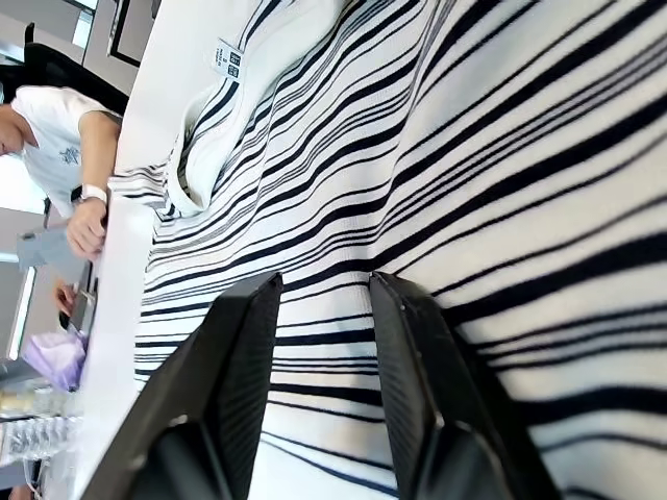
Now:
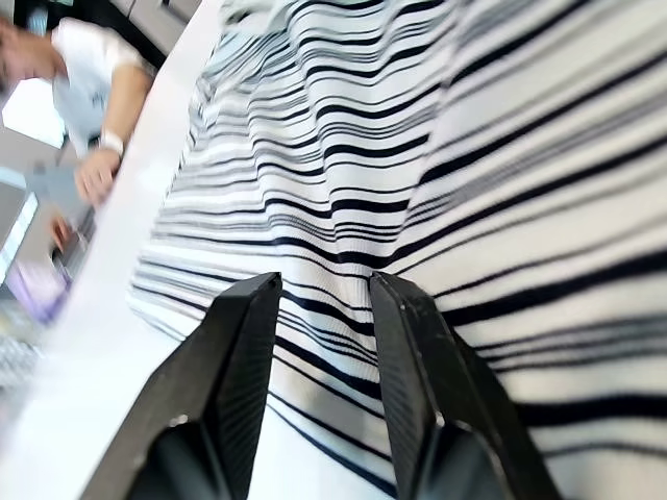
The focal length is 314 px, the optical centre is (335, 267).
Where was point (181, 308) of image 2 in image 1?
hidden
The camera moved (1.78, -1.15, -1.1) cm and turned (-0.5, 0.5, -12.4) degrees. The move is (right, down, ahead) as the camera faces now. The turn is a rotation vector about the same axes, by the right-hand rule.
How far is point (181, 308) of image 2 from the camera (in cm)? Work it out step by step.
Match in image 1: hidden, so can't triangulate
Estimated depth ~ 18.6 cm
